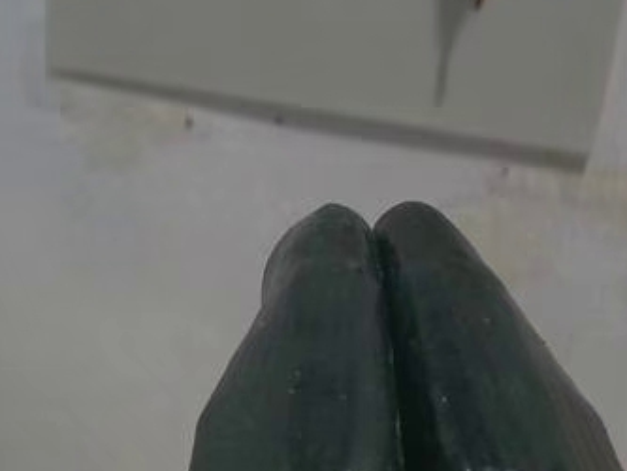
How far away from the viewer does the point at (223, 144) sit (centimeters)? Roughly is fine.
Its depth is about 41 cm.
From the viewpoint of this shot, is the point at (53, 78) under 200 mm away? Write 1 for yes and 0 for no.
0
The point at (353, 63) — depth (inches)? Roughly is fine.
The depth is 14 in.
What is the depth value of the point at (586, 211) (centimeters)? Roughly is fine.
35 cm.
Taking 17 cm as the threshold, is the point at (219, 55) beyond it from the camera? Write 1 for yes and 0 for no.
1
